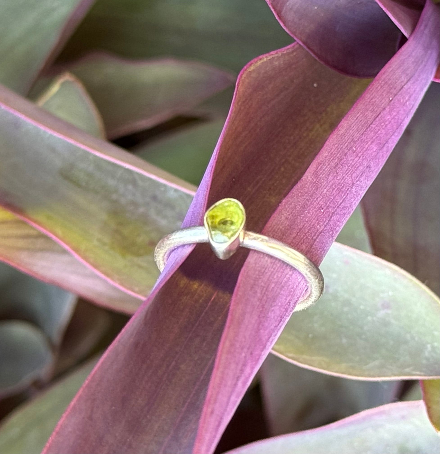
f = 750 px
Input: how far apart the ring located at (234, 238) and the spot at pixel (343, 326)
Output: approximately 4.2cm
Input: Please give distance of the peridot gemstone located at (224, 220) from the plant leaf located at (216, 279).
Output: approximately 1.7cm
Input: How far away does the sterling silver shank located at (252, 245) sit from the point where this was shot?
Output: approximately 8.9cm
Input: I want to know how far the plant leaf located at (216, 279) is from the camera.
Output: approximately 10.3cm
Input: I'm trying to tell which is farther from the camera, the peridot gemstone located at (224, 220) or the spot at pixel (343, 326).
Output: the spot at pixel (343, 326)
